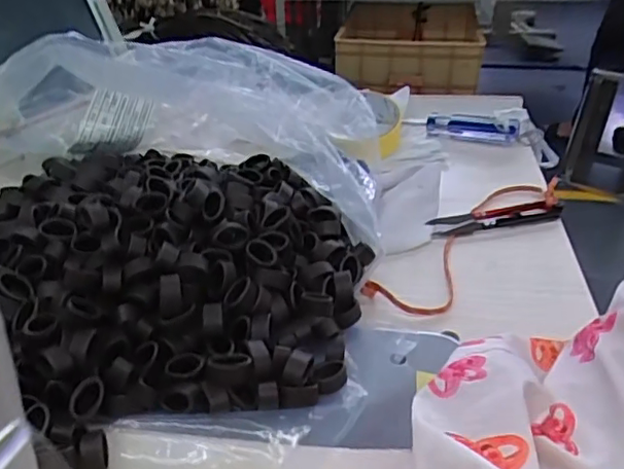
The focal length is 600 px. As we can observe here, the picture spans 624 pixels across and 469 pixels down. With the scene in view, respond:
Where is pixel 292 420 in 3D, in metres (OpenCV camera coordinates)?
(-0.009, 0.090, 0.290)

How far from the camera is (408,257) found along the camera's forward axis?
0.429 metres

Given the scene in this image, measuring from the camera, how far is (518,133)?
0.562 meters

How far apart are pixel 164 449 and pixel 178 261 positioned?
0.321ft

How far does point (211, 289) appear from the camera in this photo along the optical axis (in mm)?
330

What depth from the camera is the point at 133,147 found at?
48.8 cm

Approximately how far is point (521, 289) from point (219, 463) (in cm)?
22.7

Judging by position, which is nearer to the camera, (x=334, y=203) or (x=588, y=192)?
(x=334, y=203)

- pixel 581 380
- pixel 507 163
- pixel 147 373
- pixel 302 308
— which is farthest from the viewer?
pixel 507 163

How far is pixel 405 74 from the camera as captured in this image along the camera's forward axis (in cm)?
267.2

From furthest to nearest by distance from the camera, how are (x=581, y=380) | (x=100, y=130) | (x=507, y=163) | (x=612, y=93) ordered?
1. (x=612, y=93)
2. (x=507, y=163)
3. (x=100, y=130)
4. (x=581, y=380)

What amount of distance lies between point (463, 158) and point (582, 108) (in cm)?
197.9

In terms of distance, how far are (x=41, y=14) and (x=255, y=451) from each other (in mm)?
454

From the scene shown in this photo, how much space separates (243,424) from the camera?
28.7cm

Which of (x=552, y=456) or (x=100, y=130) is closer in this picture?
(x=552, y=456)

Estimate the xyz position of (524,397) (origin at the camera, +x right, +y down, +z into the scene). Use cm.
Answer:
(7.6, 5.9, 21.9)

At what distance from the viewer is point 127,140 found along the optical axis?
1.579 ft

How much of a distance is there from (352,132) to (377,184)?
6.1 cm

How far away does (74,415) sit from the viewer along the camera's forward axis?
27.4 centimetres

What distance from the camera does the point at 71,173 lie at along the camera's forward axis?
1.342 feet

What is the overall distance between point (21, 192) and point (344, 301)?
0.226 meters

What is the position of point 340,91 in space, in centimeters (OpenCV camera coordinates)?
(2.5, -12.9, 53.5)

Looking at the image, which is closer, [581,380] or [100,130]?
[581,380]
